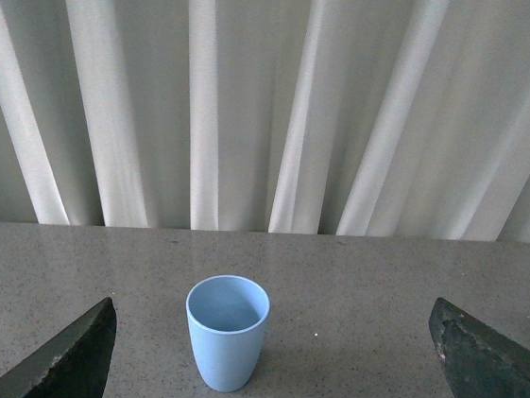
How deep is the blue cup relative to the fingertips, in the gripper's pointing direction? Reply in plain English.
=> I'd say 23.5 centimetres.
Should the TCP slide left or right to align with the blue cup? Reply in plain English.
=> That's left.
